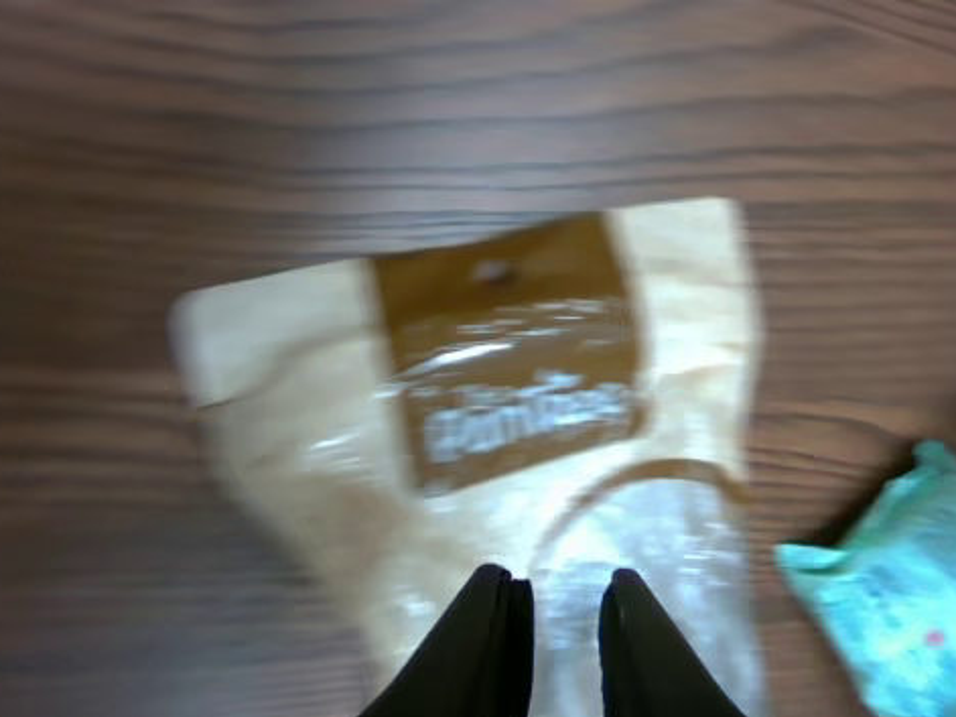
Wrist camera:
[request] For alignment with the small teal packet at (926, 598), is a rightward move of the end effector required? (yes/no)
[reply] Yes
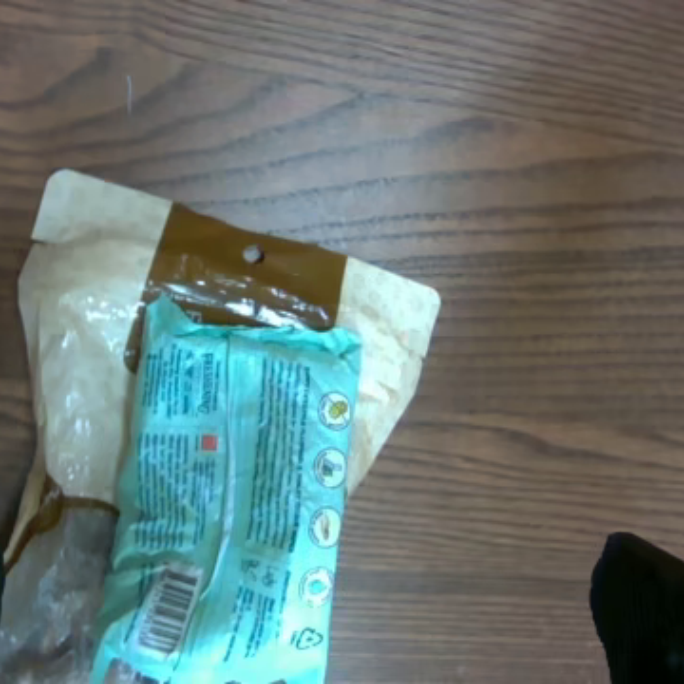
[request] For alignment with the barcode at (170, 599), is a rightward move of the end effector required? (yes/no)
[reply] No
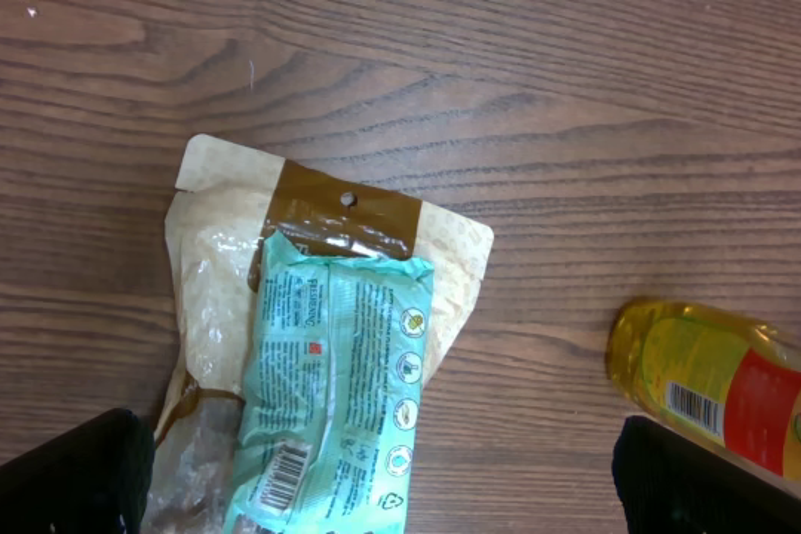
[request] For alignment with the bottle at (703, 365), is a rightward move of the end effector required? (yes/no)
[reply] Yes
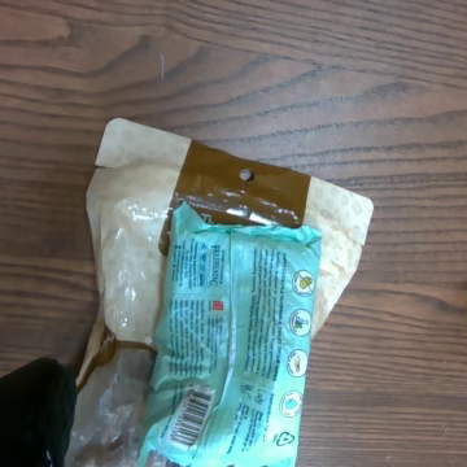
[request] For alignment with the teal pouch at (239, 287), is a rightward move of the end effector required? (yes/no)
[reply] No
